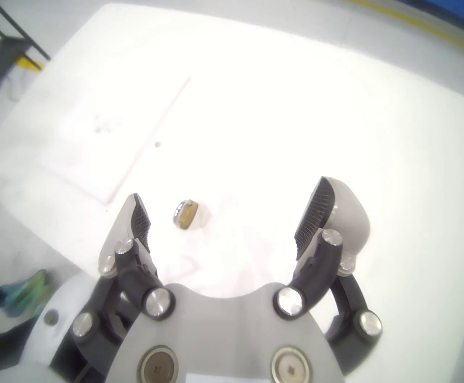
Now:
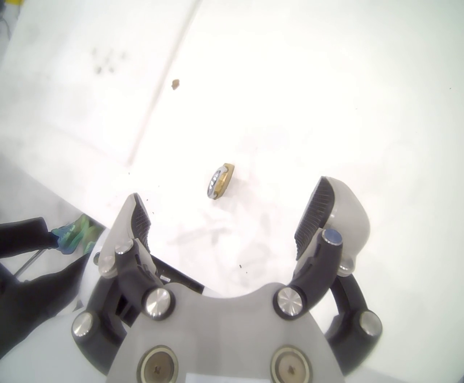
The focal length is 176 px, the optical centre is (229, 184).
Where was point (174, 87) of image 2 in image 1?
[156, 146]
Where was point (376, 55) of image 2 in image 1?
[294, 129]
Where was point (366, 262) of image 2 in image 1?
hidden
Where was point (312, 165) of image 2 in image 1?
[259, 201]
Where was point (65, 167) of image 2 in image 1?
[47, 205]
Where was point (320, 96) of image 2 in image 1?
[260, 154]
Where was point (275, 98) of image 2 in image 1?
[230, 154]
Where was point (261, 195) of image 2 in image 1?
[221, 226]
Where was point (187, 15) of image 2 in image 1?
[171, 100]
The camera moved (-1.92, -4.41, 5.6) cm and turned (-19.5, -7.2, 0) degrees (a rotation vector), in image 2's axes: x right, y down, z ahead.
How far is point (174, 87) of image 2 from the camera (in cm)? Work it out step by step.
In image 1: (156, 146)
Lens distortion: small
With the camera's turn undone = (156, 146) rotated by (19.5, 7.2, 0) degrees = (173, 79)
Shift in y = 79 - 87 = -8 px, too small to triangulate
Depth ≈ 23.7 cm
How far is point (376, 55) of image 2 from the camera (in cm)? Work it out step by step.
In image 1: (294, 129)
Lens distortion: too large to triangulate
Depth ≈ 18.8 cm
